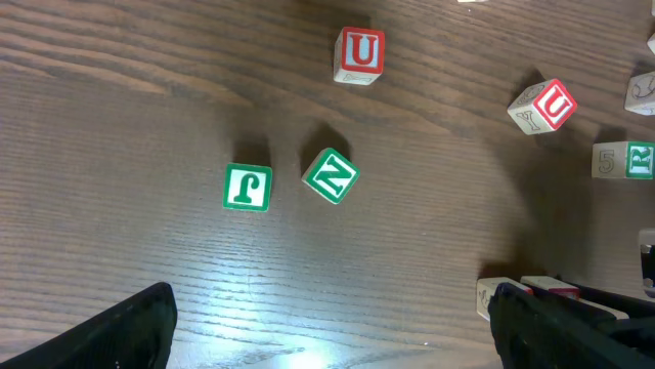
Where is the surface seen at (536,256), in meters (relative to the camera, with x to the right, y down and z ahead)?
(0.183, 0.063, 0.293)

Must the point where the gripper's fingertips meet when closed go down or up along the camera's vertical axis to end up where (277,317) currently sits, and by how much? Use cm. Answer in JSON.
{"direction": "down", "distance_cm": 6.9}

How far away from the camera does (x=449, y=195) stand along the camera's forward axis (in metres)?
0.277

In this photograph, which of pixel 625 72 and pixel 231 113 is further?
pixel 625 72

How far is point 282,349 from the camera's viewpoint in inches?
10.22

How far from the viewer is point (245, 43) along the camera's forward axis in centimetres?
24.6

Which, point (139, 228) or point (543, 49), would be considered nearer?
point (139, 228)

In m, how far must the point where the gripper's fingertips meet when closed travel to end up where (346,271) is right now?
0.174

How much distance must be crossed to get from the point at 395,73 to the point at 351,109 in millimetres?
47

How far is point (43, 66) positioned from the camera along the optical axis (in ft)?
0.739

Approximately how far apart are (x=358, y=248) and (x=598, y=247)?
227 mm

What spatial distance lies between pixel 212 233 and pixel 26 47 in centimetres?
17.6

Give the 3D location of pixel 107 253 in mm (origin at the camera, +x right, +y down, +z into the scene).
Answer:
(-159, 49, 236)

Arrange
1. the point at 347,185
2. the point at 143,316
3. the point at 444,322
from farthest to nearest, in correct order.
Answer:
the point at 444,322
the point at 347,185
the point at 143,316

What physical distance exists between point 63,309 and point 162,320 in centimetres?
20.8

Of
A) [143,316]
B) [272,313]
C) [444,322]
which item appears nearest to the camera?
[143,316]

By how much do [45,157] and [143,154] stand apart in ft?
0.209

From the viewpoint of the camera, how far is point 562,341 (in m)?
0.066

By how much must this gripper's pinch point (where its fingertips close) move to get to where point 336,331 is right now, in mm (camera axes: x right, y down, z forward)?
(6, 84, 171)

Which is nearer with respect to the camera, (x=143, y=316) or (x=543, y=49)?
(x=143, y=316)

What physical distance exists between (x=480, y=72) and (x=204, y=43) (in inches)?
8.70

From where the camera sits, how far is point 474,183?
28.0 centimetres

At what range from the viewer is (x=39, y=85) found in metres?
0.225

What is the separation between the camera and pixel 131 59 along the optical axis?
0.234 metres

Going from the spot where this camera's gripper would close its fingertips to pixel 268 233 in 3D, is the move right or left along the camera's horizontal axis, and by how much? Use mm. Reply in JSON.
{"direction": "left", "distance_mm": 46}

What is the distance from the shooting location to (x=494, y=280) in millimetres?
280

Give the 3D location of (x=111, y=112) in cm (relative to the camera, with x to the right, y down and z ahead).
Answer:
(-15.5, -5.2, 23.3)
